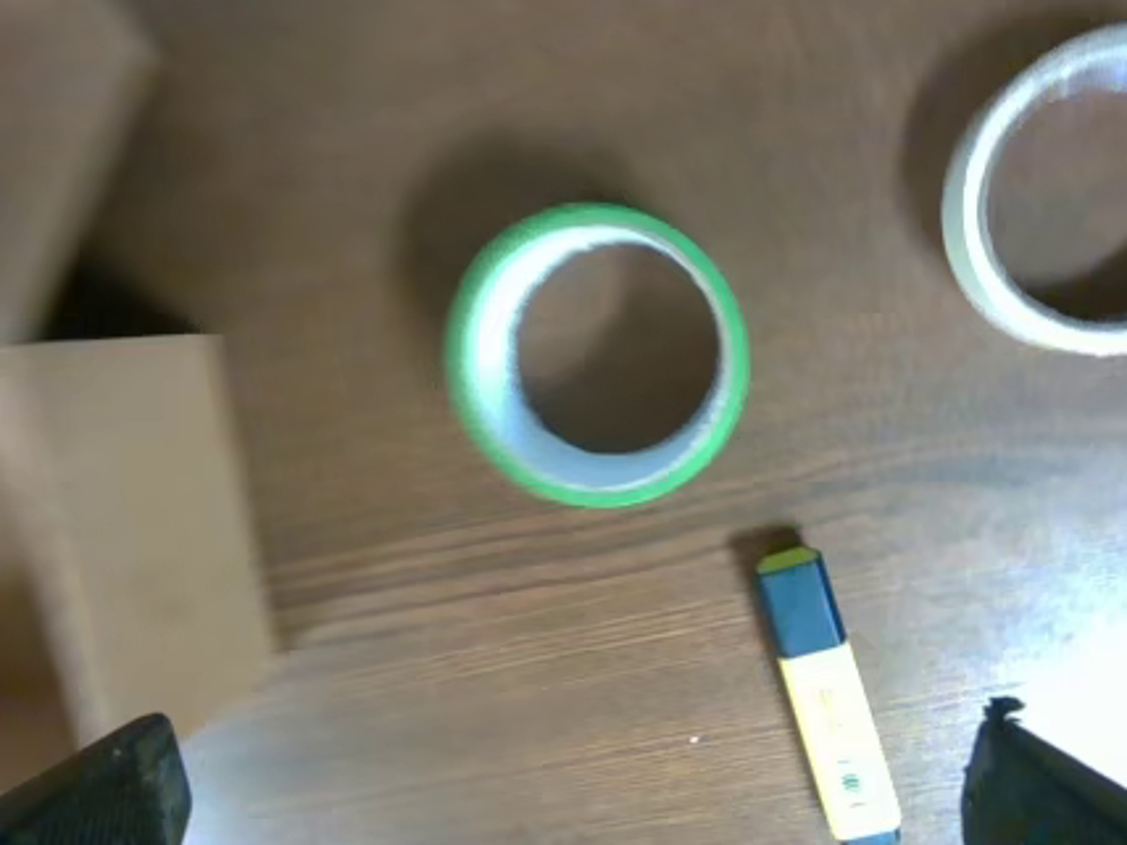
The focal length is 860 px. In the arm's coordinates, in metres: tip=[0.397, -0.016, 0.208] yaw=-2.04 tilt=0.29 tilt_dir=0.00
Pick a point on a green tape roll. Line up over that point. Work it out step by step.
Green tape roll: pixel (570, 475)
Going straight down, the gripper lands at: (654, 466)
Offset right in the picture: about -0.028 m
Offset up in the picture: about -0.005 m
Picture right, in the arm's axes = (cos(yaw), sin(yaw)) = (cos(-2.04), sin(-2.04)) = (-0.452, -0.892)
Picture up, in the arm's axes = (-sin(yaw), cos(yaw)) = (0.892, -0.452)
Move = offset right * picture right + offset up * picture up = -0.028 * (-0.452, -0.892) + (-0.005) * (0.892, -0.452) = (0.008, 0.027) m
Goal = tip + move = (0.397, -0.016) + (0.008, 0.027) = (0.405, 0.011) m
Length of the move = sqrt(0.008^2 + 0.027^2) = 0.028 m
Lined up before the move (within 0.02 m)? 0.028 >= 0.02, so no
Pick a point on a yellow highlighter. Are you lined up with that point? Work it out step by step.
Yellow highlighter: pixel (814, 656)
Going straight down, the gripper lands at: (654, 466)
Offset right in the picture: about 0.055 m
Offset up in the picture: about -0.072 m
Picture right, in the arm's axes = (cos(yaw), sin(yaw)) = (cos(-2.04), sin(-2.04)) = (-0.452, -0.892)
Picture up, in the arm's axes = (-sin(yaw), cos(yaw)) = (0.892, -0.452)
Move = offset right * picture right + offset up * picture up = 0.055 * (-0.452, -0.892) + (-0.072) * (0.892, -0.452) = (-0.089, -0.017) m
Goal = tip + move = (0.397, -0.016) + (-0.089, -0.017) = (0.308, -0.033) m
Length of the move = sqrt((-0.089)^2 + (-0.017)^2) = 0.091 m
Lined up (within 0.02 m)? 0.091 >= 0.02, so no
